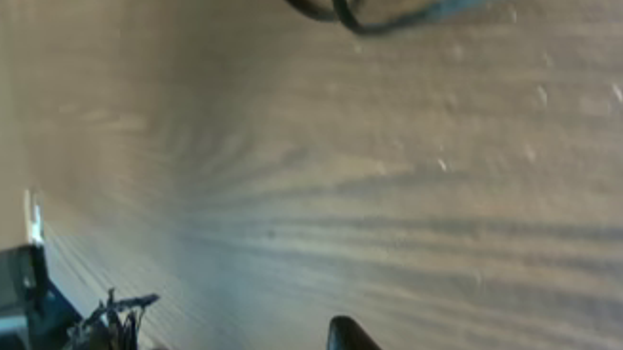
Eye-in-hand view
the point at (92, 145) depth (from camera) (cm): 57.5
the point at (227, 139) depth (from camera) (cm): 35.8
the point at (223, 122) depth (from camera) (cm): 35.8
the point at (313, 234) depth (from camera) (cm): 30.7
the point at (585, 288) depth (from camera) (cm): 19.9
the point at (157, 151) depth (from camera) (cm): 44.8
